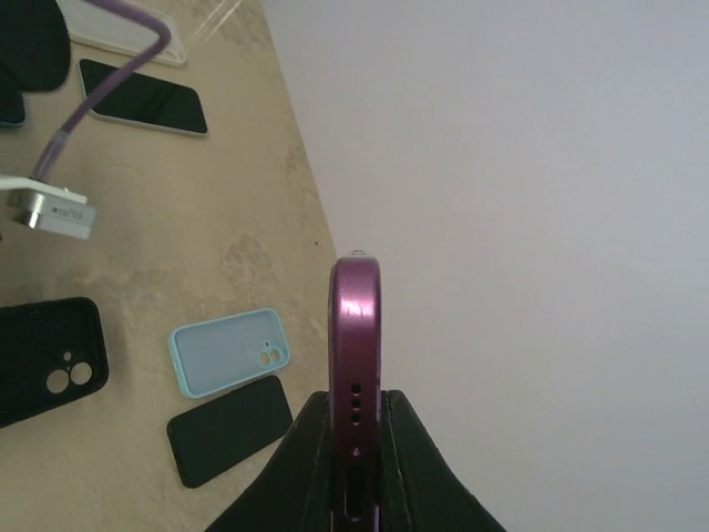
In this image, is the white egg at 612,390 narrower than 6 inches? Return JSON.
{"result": null}
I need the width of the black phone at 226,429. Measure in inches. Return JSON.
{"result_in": 2.8}
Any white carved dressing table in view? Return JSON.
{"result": false}
